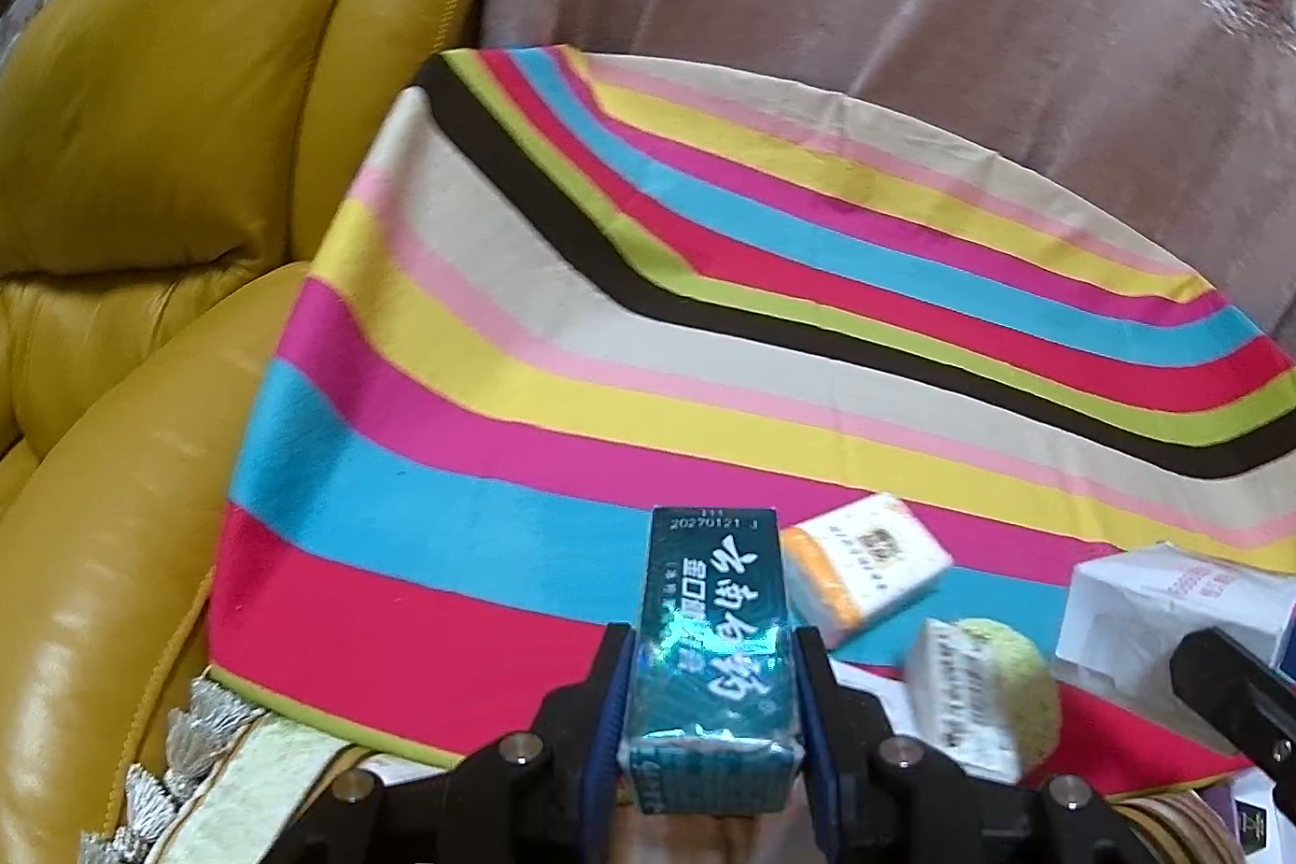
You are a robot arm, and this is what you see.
the teal box at (713, 707) width, estimated: 0.03 m
the striped cloth at (594, 290) vs the teal box at (713, 707) farther: the striped cloth
the teal box at (713, 707) to the striped cloth at (594, 290) dist: 0.33 m
